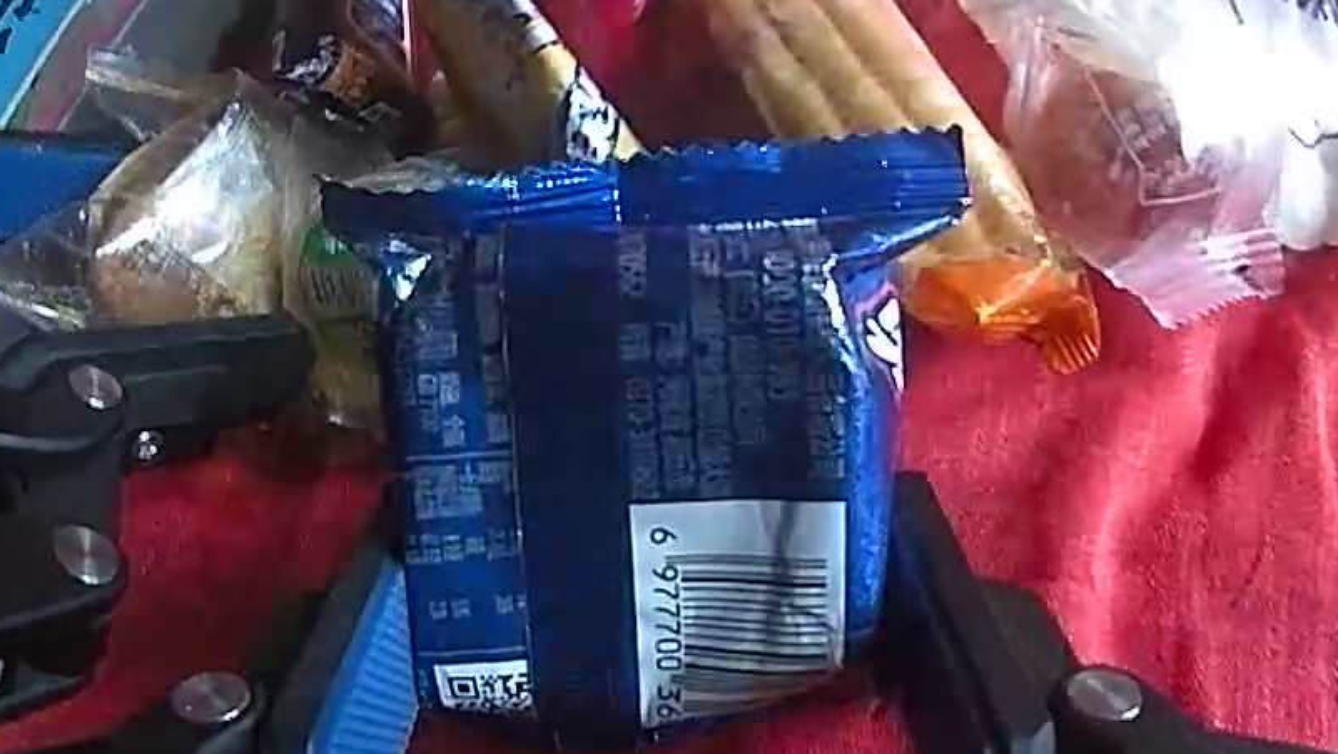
Range to the blue cookie pack seen at (658, 420) (cm)? Answer: 9.7 cm
i need the depth for the orange cracker pack seen at (842, 69)
(in cm) Answer: 13.2 cm
